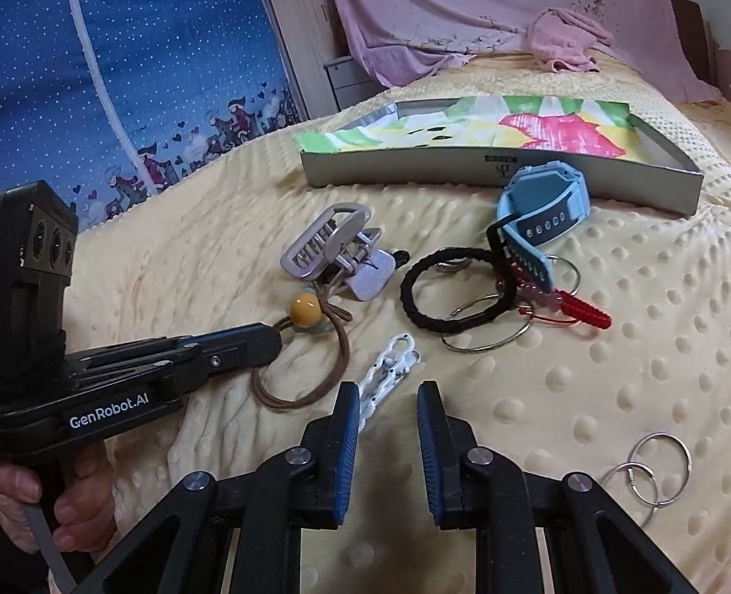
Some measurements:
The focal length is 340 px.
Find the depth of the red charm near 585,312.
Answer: Close to 11.5 cm.
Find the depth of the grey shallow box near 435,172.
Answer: Close to 23.7 cm.
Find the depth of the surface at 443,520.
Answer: Close to 6.1 cm.
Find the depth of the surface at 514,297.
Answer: Close to 14.2 cm.
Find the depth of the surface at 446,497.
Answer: Close to 6.4 cm.
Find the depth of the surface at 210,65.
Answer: Close to 81.4 cm.
